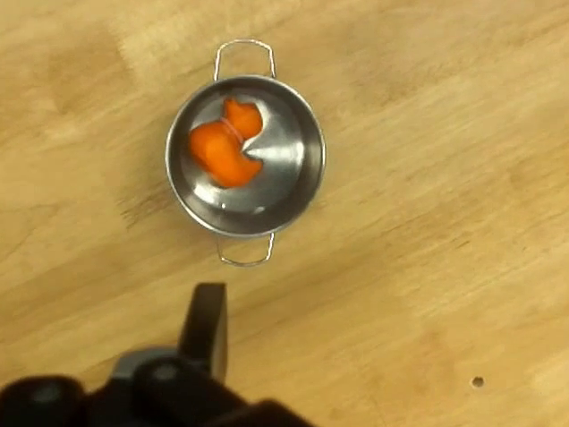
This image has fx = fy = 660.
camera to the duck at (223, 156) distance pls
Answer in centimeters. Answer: 42.6cm
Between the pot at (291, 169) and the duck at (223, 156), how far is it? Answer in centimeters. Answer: 5.1cm
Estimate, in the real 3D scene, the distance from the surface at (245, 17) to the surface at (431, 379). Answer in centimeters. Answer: 29.7cm
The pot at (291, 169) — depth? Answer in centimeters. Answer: 45.1cm
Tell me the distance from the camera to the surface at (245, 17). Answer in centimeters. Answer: 43.9cm
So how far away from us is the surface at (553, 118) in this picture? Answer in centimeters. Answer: 47.3cm
